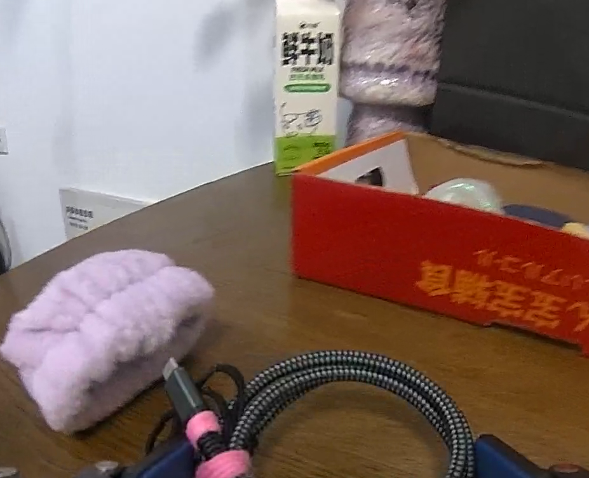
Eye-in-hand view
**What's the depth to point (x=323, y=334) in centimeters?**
25.9

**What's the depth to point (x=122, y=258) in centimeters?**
21.8

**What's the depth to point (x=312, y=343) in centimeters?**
25.0

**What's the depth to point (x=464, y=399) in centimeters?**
20.5

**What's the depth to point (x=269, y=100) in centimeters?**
76.5

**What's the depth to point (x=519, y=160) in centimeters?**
42.4

